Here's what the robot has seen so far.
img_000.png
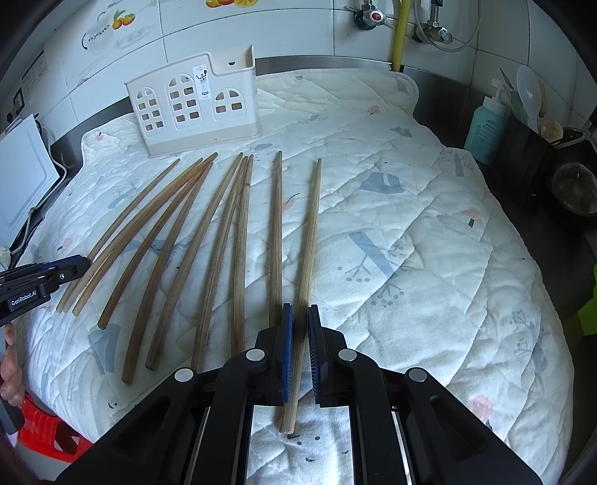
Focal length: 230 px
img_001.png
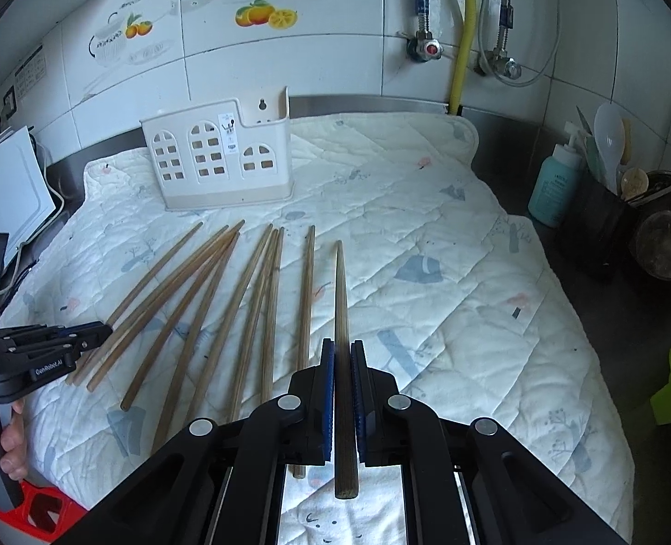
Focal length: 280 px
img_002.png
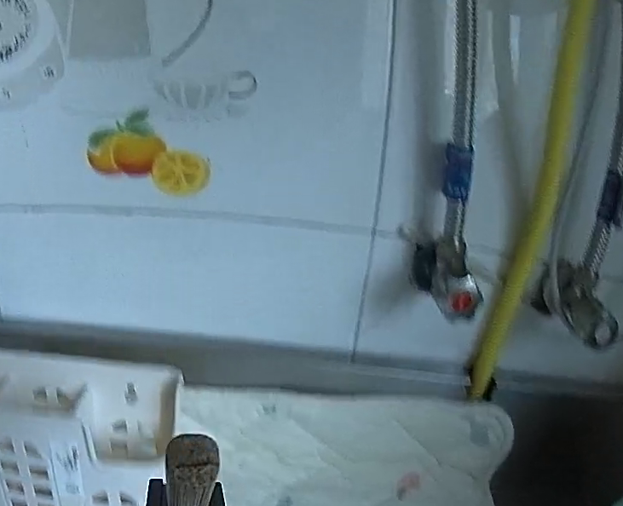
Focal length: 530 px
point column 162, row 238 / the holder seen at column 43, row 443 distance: 19.7 cm
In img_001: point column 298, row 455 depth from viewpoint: 5.8 cm
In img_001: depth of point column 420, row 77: 36.6 cm
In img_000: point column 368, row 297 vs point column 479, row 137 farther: Point column 479, row 137
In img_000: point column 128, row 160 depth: 30.3 cm
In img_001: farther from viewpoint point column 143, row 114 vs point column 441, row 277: Point column 143, row 114
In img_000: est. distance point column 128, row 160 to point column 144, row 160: 5.8 cm
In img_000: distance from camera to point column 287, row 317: 10.8 cm
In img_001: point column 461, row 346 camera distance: 19.2 cm
